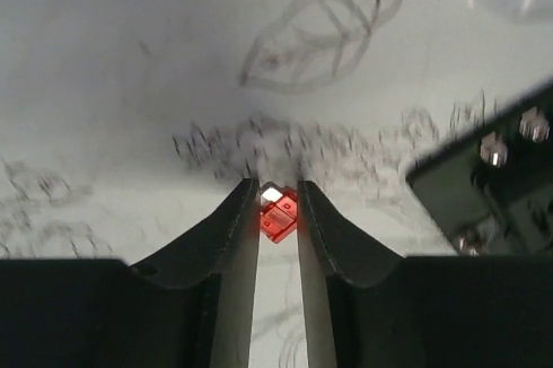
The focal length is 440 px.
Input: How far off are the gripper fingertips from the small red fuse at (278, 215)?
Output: about 15 mm
